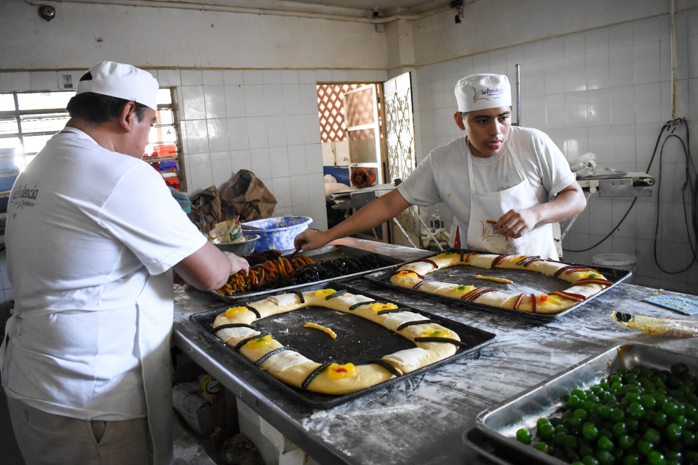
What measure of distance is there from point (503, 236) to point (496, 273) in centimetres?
30

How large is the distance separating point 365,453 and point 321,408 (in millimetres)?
190

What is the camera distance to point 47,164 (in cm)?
138

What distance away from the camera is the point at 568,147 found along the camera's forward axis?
16.4 ft

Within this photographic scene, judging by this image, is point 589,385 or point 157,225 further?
point 157,225

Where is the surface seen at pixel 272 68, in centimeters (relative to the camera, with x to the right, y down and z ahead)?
(-88, -188, 560)

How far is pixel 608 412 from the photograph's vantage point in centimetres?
87

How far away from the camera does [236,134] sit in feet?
17.8

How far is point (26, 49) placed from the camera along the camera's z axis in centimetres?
424

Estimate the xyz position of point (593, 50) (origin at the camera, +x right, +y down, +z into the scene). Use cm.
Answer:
(232, -173, 464)

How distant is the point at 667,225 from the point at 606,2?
2.11 m

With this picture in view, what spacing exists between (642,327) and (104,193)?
4.95 ft

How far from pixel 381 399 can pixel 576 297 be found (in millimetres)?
758

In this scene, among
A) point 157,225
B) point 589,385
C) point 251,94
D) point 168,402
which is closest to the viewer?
point 589,385

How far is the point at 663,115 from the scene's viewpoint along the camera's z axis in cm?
426

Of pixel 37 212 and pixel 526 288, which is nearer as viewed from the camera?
pixel 37 212

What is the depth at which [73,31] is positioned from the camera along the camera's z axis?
4.41 metres

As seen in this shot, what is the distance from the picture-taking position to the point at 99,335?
56.0 inches

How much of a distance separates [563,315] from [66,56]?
4.73 metres

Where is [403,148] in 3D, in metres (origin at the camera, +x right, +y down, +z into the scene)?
(0.72, -1.11, 6.45)

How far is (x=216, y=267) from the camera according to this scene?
154 centimetres

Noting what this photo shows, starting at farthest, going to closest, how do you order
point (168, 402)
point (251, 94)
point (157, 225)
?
point (251, 94)
point (168, 402)
point (157, 225)
